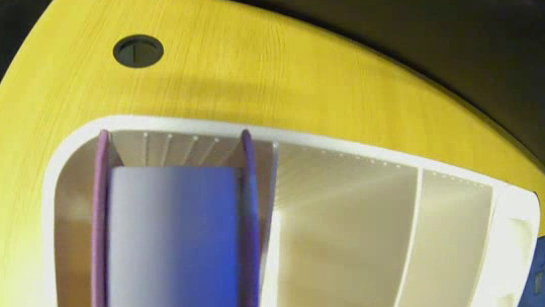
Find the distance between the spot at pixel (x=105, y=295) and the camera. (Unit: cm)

6.0

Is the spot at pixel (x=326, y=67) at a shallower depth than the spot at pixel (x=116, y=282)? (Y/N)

N

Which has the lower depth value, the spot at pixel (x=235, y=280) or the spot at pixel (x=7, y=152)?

spot at pixel (x=235, y=280)

